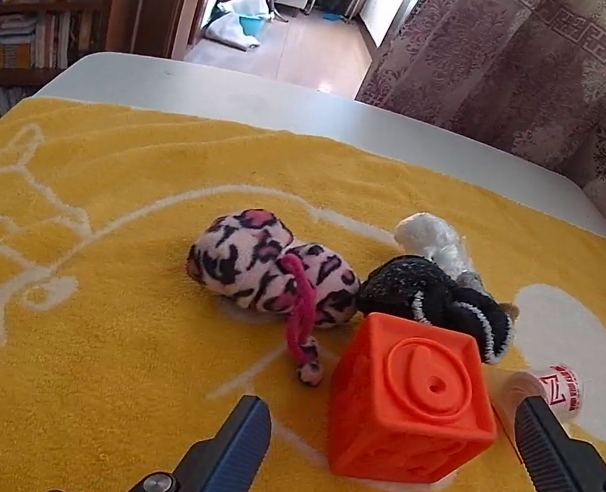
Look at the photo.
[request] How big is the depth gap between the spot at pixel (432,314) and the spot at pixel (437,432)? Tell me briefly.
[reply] Around 47 mm deeper.
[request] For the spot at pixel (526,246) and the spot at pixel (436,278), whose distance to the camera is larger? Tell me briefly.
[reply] The spot at pixel (526,246), I'd say.
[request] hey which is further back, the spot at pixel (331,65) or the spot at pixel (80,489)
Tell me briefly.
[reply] The spot at pixel (331,65), by depth.
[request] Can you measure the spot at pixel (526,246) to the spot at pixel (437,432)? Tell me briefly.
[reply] My estimate is 287 mm.
